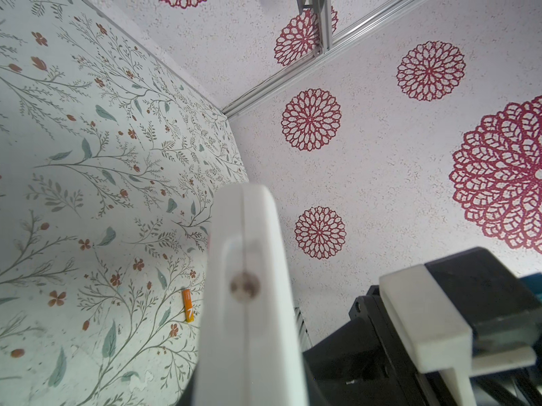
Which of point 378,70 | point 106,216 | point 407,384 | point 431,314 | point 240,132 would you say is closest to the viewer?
point 431,314

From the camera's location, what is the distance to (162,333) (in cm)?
28.0

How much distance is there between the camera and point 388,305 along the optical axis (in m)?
0.12

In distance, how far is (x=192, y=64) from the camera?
25.16 inches

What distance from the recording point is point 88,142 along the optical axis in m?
0.28

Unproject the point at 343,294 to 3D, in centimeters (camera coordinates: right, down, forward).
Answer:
(23.8, 28.7, 78.8)

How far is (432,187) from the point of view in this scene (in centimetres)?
71.8

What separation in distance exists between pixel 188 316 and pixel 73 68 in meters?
0.36

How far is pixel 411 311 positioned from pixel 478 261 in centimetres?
3.5

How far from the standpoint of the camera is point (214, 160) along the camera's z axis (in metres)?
0.61

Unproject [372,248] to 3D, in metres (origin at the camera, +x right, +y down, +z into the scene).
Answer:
(0.323, 0.139, 0.765)

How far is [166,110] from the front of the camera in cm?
47.3

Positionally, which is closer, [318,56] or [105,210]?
[105,210]

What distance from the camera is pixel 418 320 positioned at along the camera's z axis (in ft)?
0.32

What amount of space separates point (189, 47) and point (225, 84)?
19.0 cm

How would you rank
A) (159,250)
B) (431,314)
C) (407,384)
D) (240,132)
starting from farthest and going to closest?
(240,132) → (159,250) → (407,384) → (431,314)

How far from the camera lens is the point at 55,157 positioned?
0.23 m

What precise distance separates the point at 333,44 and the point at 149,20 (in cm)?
56.9

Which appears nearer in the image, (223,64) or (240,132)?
(223,64)

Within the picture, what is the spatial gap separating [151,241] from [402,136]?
29.84 inches

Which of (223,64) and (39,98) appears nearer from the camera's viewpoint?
(39,98)

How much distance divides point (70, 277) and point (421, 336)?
0.28 m

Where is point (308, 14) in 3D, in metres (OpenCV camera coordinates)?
(0.103, -0.501, 0.652)
